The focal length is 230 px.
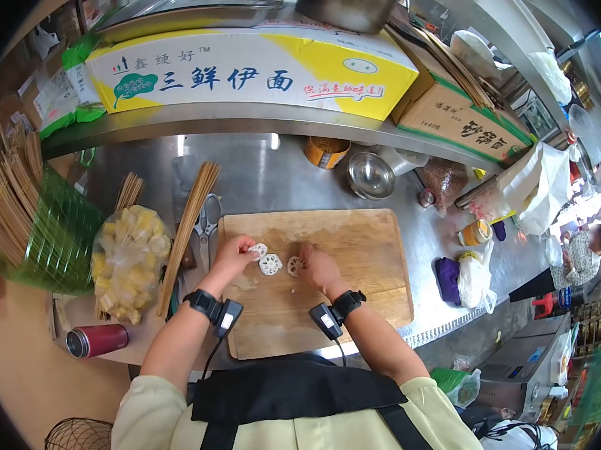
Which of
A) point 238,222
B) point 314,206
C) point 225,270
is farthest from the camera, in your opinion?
point 314,206

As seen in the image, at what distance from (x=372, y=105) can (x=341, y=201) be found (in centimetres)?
35.1

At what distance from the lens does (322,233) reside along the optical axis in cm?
56.4

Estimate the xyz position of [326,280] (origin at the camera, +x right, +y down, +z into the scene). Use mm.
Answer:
(48, 103, 415)

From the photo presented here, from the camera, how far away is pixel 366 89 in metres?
0.31

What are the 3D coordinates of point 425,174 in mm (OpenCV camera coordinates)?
(443, -183, 727)

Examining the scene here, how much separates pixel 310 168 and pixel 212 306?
1.550 feet

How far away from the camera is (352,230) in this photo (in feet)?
1.88

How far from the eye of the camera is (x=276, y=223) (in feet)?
1.80

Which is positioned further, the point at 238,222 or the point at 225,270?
the point at 238,222

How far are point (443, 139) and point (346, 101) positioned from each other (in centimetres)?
25.0

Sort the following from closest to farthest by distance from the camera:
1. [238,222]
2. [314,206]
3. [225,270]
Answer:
[225,270]
[238,222]
[314,206]

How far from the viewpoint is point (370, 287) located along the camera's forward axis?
55.6 cm

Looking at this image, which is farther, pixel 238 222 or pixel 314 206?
pixel 314 206

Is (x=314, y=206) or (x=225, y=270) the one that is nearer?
(x=225, y=270)

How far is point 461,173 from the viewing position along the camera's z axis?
68.4 centimetres

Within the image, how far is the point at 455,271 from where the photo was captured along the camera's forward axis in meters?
0.64

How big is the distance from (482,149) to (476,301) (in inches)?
20.59

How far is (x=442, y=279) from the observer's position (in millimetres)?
628

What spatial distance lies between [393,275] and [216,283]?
0.45m

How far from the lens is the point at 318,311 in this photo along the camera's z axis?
38.3cm

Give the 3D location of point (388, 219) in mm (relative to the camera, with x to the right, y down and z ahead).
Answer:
(251, -18, 628)

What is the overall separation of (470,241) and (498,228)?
434 mm
